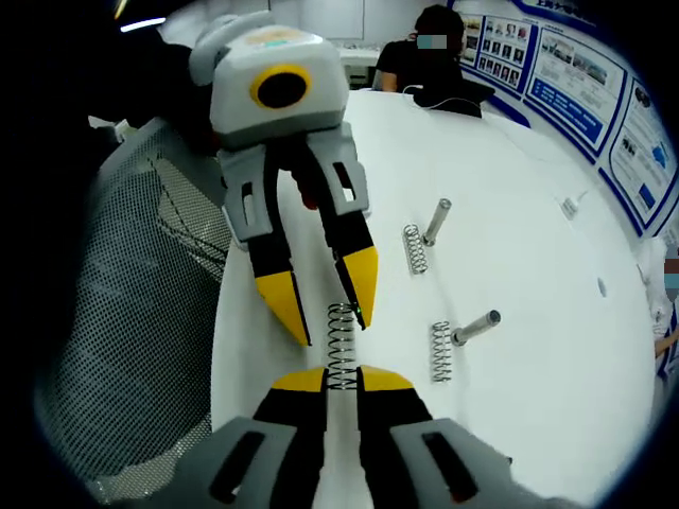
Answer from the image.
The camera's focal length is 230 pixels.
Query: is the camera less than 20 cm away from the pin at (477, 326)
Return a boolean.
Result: True
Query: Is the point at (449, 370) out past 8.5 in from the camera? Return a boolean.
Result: False
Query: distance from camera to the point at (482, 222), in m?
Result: Approx. 0.247 m
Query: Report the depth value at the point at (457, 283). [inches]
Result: Approx. 8.0 in
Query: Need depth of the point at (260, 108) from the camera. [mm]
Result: Approx. 86 mm
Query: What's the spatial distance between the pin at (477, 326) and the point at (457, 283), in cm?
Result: Approx. 7.1 cm
